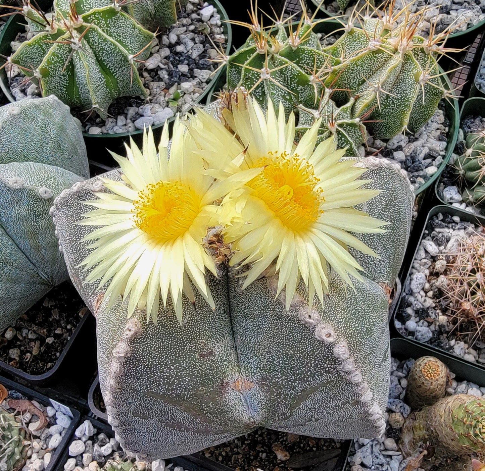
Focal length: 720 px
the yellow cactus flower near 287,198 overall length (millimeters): 61
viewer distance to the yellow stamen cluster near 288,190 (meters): 0.203
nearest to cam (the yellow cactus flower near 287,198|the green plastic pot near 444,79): yellow cactus flower
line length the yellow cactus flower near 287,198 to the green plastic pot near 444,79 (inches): 7.0
